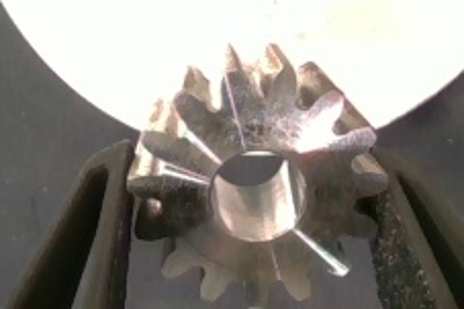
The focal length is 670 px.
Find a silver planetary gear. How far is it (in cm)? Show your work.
Location: (254, 205)
Edges: (164, 273), (342, 95)
Span in the image = sqrt((342 - 164)^2 + (273 - 95)^2) = 252 px
Real span ≈ 4.2 cm
Depth = focal length * real span / span in the image = 670 * 4.2 / 252 = 11.2 cm
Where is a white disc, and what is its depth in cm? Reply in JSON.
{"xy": [393, 7], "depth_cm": 15.8}
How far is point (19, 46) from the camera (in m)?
0.17
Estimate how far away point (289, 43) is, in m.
0.16
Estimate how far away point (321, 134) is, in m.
0.10
